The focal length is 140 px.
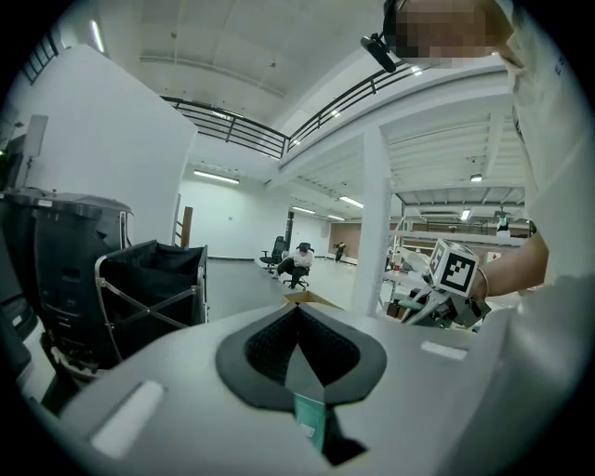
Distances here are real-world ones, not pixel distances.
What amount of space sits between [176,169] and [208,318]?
1550 mm

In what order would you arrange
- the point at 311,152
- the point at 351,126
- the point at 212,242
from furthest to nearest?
the point at 212,242, the point at 311,152, the point at 351,126

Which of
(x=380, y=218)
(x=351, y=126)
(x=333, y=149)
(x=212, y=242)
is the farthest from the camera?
(x=212, y=242)

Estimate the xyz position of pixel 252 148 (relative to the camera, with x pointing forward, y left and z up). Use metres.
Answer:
(2.927, 1.061, 2.056)

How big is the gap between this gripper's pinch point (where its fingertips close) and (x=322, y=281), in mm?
3918

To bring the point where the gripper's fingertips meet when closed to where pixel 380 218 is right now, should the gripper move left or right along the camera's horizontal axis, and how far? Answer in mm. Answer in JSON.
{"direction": "right", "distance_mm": 789}

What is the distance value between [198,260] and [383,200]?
1.830 metres

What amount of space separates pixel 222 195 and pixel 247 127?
1.949 m

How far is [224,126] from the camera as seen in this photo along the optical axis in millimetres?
2505

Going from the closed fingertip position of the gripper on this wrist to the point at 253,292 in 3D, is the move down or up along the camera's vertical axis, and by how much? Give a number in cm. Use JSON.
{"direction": "down", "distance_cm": 87.3}

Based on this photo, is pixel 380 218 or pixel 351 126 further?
pixel 351 126

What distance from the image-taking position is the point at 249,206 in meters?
4.111

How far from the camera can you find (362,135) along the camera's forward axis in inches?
57.53

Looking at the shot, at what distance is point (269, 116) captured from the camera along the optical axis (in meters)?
4.620

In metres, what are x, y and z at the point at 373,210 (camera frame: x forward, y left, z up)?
(1.296, -0.758, 0.247)

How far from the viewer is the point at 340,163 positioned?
2.673 m

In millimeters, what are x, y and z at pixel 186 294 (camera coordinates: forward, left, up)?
(480, 471, -251)

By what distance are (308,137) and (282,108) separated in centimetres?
339.0

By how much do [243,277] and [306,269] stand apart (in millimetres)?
1427

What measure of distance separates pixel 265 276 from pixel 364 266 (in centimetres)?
235.2

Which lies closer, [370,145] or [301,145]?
[370,145]

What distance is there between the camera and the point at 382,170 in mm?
1227

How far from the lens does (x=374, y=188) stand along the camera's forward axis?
1.299 m

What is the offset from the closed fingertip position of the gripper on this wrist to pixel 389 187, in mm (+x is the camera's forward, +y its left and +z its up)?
(1135, -926, 542)

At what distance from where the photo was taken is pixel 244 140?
9.702 ft

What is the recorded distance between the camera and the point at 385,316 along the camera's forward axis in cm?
113.2

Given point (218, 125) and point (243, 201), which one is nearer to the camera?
point (218, 125)
